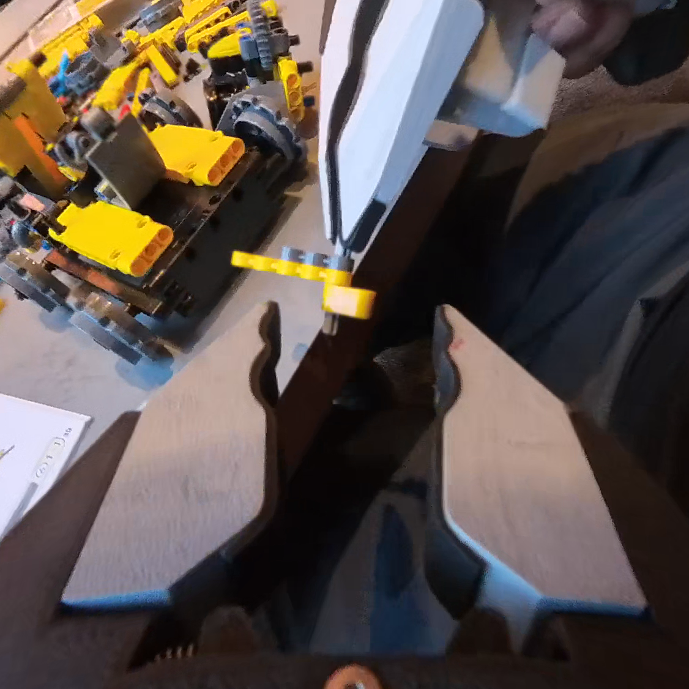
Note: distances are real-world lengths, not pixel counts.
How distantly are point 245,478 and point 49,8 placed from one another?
2.439 feet

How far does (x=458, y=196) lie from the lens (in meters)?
0.275

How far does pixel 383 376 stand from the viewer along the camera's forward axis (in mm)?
228

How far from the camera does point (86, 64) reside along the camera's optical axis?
40.1cm

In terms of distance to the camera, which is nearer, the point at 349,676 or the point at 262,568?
the point at 349,676

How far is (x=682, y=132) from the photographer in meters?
0.246

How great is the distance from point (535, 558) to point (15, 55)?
707 mm

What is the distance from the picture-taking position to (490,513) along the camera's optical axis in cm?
7.2

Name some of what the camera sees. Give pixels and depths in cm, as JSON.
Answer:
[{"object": "beam", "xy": [292, 269], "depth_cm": 14.8}]

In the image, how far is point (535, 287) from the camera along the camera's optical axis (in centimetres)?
25.2

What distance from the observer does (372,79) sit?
12.5cm

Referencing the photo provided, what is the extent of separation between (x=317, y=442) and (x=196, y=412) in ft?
0.377

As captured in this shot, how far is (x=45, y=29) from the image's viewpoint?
0.558 metres

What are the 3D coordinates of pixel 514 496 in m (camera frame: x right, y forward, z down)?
(0.027, 0.075, 0.024)

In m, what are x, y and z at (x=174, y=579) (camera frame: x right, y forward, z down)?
(-0.022, 0.064, 0.031)

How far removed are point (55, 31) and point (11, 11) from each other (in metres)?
0.215
